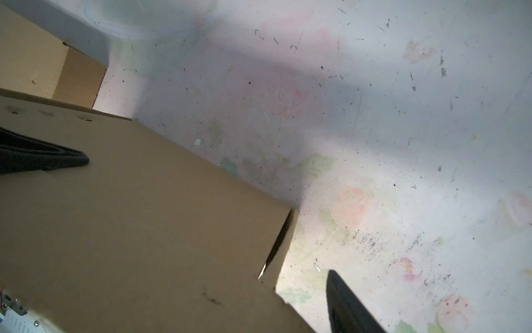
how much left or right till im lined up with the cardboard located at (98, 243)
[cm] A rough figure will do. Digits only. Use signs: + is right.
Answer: -7
